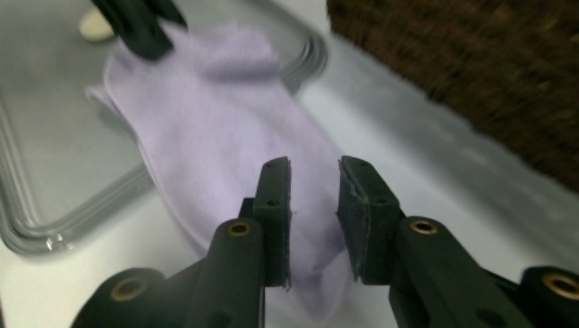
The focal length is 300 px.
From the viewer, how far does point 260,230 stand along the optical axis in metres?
0.066

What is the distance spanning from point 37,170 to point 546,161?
0.253 m

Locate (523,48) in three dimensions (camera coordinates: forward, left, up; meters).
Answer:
(0.107, -0.086, 0.042)

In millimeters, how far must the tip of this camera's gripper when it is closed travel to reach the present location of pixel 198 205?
42

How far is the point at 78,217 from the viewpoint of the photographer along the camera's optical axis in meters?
0.148

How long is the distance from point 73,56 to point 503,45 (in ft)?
0.849

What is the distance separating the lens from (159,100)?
13.8 centimetres

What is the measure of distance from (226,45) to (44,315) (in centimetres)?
14.5

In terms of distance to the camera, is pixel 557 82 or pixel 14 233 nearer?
pixel 557 82

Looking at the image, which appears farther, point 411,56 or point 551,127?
point 411,56

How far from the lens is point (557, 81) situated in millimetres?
104

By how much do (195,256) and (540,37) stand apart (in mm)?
152

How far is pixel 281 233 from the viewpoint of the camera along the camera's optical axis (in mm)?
70

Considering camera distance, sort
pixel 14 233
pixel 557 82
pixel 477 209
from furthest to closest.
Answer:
pixel 14 233
pixel 477 209
pixel 557 82

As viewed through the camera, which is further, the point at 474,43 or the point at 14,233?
the point at 14,233

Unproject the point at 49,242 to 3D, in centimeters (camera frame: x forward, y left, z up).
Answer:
(14.3, 11.6, -3.8)

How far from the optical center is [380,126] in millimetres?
153

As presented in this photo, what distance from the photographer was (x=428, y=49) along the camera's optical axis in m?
0.140

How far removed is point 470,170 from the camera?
5.35 inches

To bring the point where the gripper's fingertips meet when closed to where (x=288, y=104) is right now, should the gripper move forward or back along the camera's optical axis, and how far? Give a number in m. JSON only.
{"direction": "forward", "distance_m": 0.034}

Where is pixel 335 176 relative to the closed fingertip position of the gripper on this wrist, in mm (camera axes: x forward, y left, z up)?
(2, -9, 1)

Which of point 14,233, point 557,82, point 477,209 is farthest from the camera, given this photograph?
point 14,233

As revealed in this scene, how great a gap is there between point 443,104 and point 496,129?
2.8 cm

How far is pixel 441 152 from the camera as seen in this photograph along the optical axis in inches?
5.59

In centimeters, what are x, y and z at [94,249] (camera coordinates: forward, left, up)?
(14.0, 9.2, -4.1)

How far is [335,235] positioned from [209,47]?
0.104m

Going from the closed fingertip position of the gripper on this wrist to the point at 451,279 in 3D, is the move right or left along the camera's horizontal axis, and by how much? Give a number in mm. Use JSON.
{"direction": "right", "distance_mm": 20}
